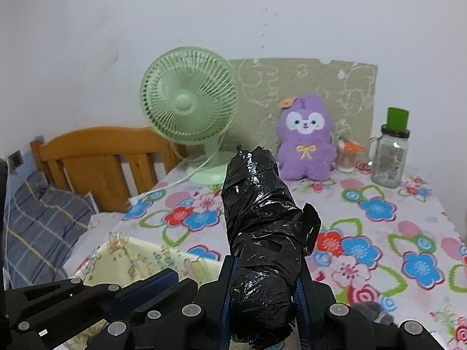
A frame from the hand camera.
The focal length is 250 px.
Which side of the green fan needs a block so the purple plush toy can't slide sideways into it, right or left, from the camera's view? Right
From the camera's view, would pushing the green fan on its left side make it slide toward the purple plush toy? Yes
